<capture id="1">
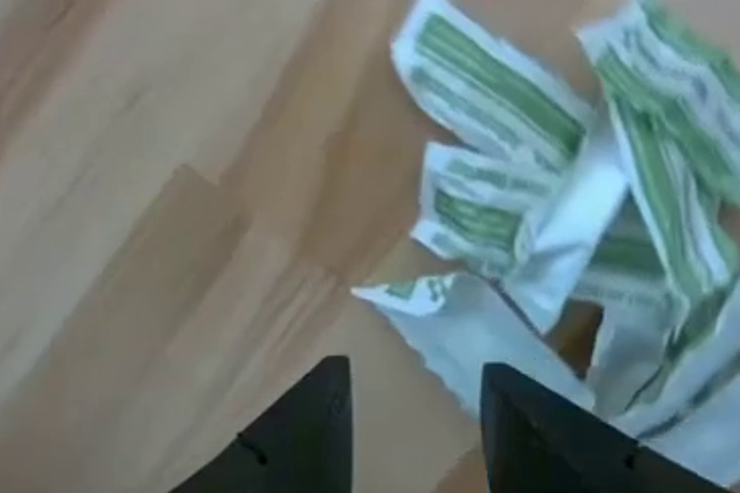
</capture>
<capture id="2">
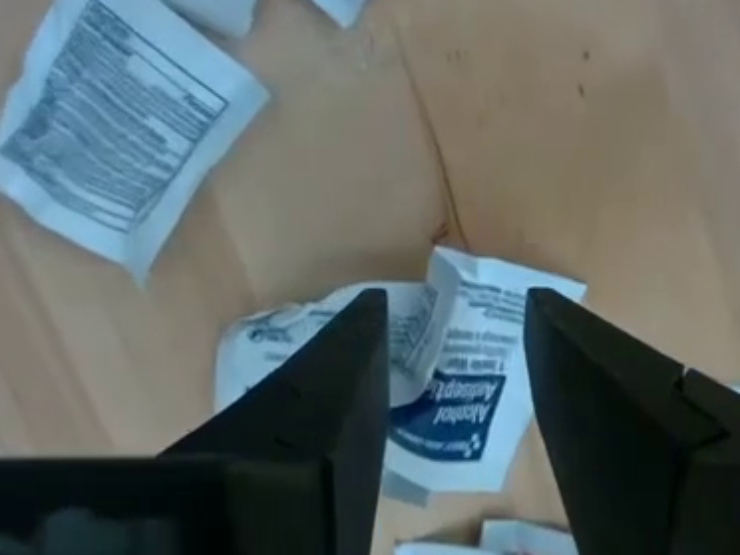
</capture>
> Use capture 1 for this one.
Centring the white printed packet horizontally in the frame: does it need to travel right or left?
left
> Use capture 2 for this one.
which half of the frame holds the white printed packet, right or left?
left
